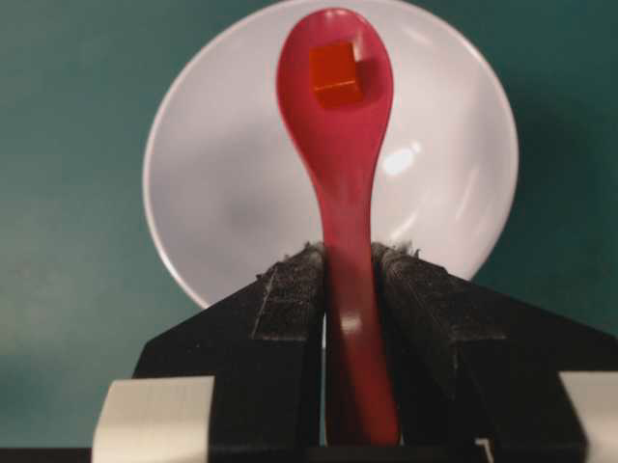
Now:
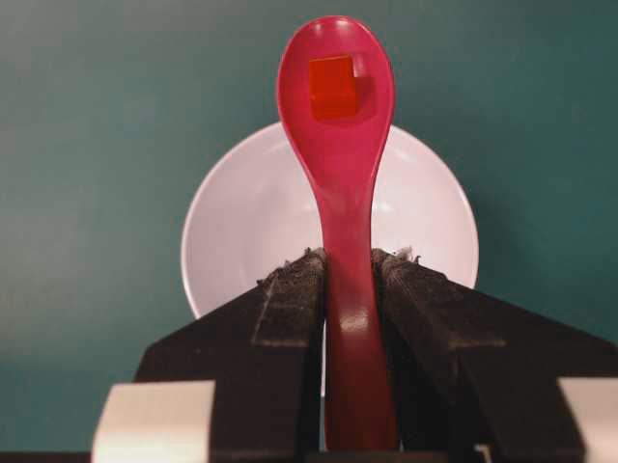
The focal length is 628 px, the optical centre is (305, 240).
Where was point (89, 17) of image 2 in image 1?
out of view
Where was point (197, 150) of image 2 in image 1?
[167, 84]
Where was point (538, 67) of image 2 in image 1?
out of view
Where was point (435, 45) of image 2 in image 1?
out of view
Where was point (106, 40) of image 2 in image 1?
out of view
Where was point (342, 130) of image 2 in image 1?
moved
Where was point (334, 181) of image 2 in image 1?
moved
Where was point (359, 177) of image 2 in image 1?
moved
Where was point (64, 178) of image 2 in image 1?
[23, 140]
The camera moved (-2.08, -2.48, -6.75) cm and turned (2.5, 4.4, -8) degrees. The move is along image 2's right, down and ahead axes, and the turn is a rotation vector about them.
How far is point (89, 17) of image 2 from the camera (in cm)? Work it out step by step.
Match in image 1: out of view, so can't triangulate
Depth by eye ~ 46.4 cm
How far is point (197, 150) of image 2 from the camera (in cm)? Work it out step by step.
Match in image 1: (167, 84)
Lens distortion: small
Without the rotation = (167, 84) rotated by (-2.5, -4.4, 8) degrees = (139, 89)
Disparity in y = 89 - 150 = -61 px
Pixels from centre = 89 - 240 = -151 px
Depth = (focal length * move down - pixels from centre * move ahead) / disparity = (628 * (-2.48) - (-151) * (-6.75)) / (-61) = (-1557.44 - 1019.25) / (-61) = -2576.69 / (-61) = 42.2 cm
